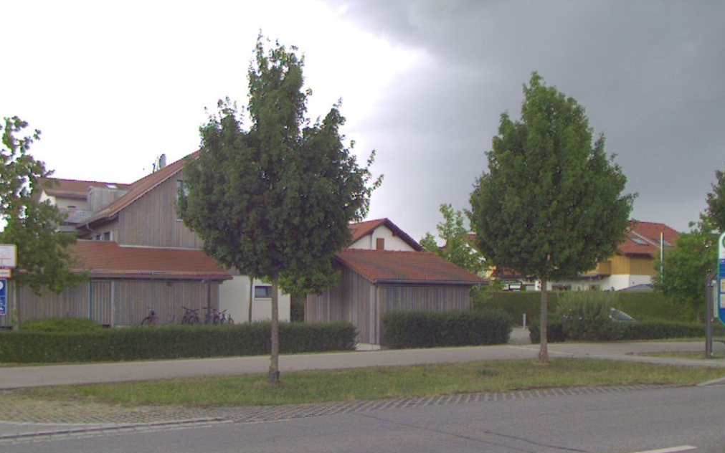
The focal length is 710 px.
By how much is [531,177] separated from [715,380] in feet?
19.5

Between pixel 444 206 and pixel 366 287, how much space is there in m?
6.85

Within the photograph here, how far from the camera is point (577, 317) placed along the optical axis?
25.6 m

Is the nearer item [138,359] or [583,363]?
[138,359]

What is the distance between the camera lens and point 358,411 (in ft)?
29.1

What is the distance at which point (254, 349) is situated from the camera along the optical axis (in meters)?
18.5

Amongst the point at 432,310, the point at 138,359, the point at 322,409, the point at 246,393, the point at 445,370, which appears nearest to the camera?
the point at 322,409

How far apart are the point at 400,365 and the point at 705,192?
515 inches

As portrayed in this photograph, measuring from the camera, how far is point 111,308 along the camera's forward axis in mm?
32677

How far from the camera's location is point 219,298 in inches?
1577

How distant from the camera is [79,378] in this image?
42.1ft

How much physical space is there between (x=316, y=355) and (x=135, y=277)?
18.8m

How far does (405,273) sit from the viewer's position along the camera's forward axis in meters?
24.2

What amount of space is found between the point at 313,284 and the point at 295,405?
15.9 metres

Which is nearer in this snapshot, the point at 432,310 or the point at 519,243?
the point at 519,243

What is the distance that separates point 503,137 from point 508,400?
886 cm

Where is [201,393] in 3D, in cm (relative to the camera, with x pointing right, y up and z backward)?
(-267, -264, -1133)

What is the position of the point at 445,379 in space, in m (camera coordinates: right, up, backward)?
(1.57, -2.81, -13.50)

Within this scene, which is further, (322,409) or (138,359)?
(138,359)

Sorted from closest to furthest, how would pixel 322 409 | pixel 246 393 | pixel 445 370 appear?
pixel 322 409
pixel 246 393
pixel 445 370

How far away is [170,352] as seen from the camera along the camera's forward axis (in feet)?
59.8

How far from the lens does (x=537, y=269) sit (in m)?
17.7

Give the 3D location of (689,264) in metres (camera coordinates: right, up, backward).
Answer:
(14.59, -1.69, -33.04)
